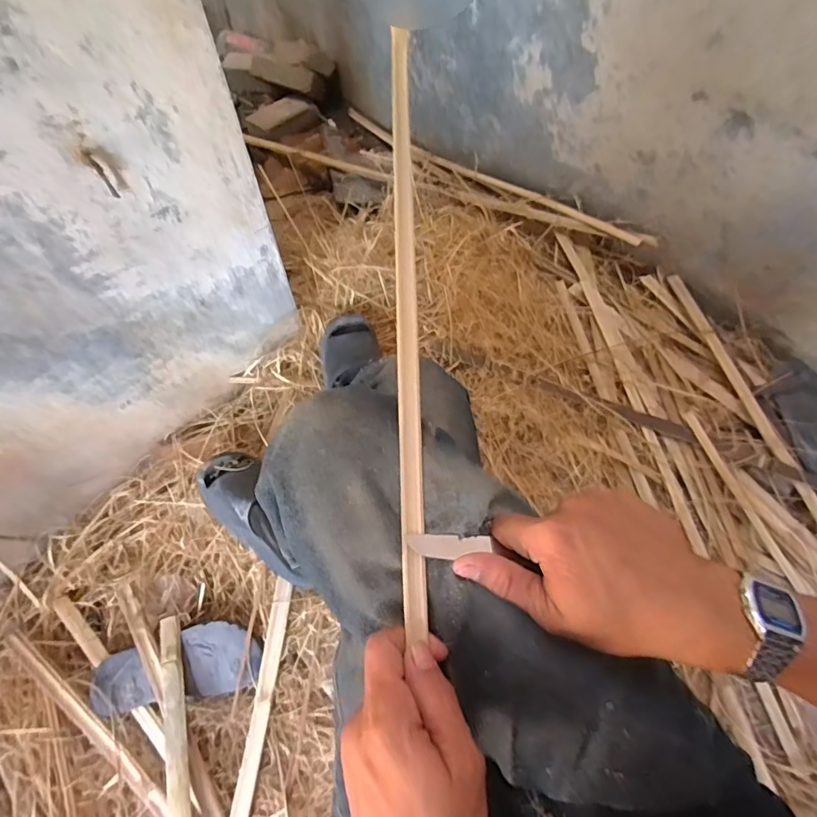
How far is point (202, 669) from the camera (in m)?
0.735
